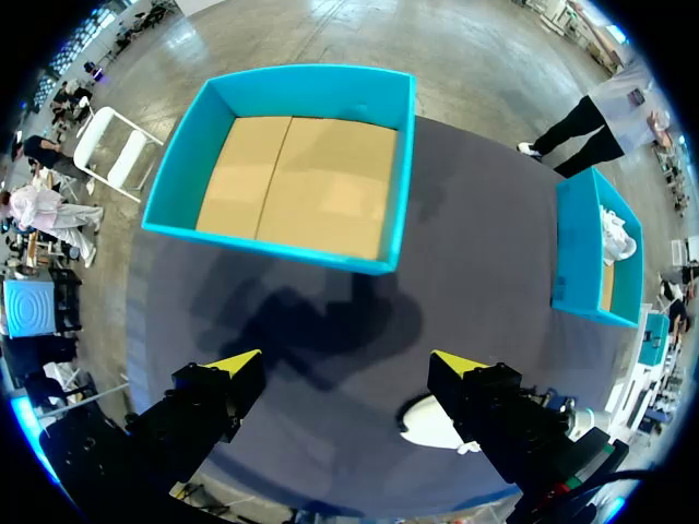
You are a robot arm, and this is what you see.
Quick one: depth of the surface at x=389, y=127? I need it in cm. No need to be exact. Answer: Roughly 38cm from the viewpoint.
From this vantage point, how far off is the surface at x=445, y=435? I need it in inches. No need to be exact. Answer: It's 11in away.
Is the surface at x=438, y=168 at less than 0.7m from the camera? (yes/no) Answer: yes
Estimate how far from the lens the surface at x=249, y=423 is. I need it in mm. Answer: 359mm from the camera.
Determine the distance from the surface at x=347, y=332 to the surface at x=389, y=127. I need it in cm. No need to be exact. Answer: Straight line: 38cm.
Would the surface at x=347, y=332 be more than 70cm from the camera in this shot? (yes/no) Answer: no
